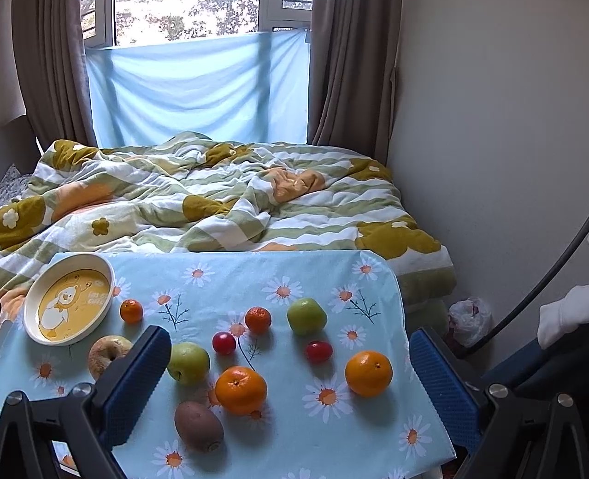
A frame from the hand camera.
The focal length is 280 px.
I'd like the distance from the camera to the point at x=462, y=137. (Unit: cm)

81 cm.

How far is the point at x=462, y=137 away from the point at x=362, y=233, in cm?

51 cm.

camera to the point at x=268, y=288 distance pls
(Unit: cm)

45 cm.

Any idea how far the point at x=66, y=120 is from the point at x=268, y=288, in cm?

160 cm.

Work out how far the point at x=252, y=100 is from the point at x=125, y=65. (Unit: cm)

81 cm.

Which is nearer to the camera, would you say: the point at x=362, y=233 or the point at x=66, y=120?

The point at x=362, y=233.

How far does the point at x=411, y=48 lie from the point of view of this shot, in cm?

100 cm.

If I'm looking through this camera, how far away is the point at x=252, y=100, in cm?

146 cm.

